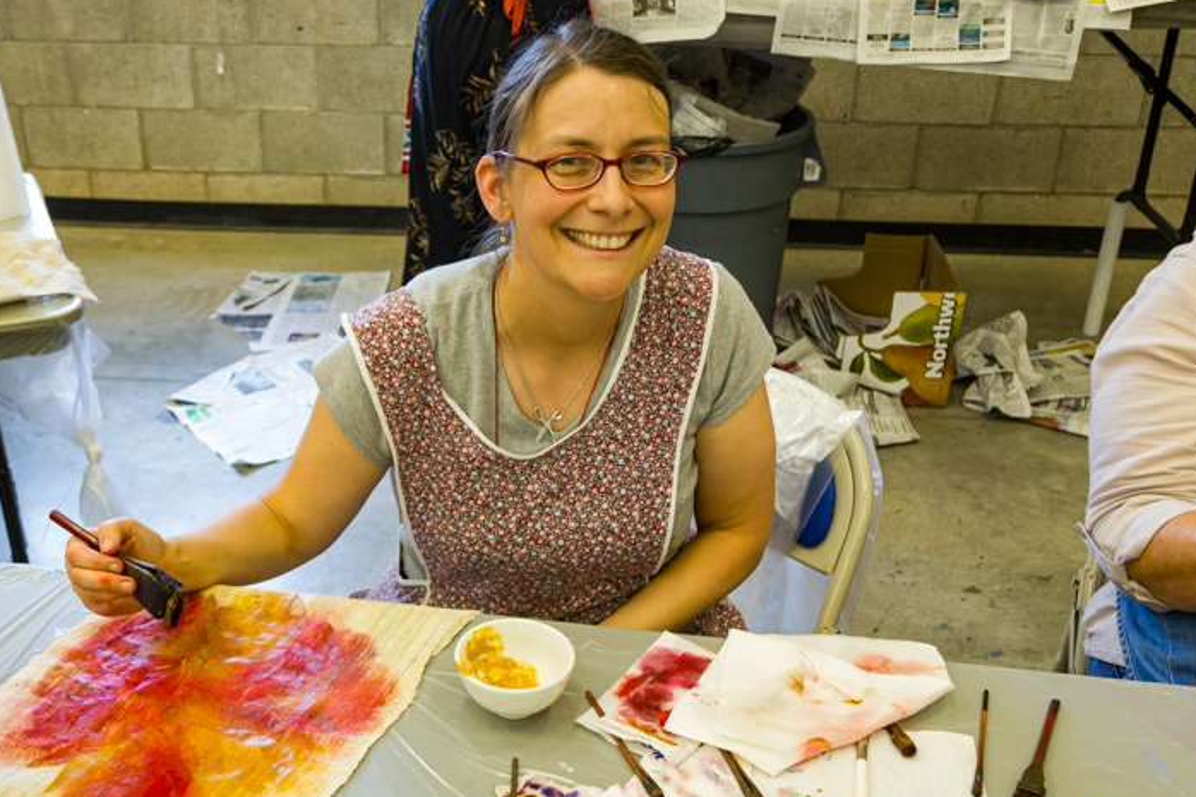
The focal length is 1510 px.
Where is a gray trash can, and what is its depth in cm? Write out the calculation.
Location: (747, 204)
Opposite edges: (720, 263), (795, 107)
Apparent size = √((795 − 720)² + (263 − 107)²) = 173 px
True size ≈ 35.0 cm
Distance = focal length × true size ÷ apparent size = 1510 × 35.0 ÷ 173 = 305.5 cm
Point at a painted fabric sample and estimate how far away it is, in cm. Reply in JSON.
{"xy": [179, 741], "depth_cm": 125.1}
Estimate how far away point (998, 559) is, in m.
2.741
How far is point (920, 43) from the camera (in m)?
2.925
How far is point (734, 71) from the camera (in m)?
3.217
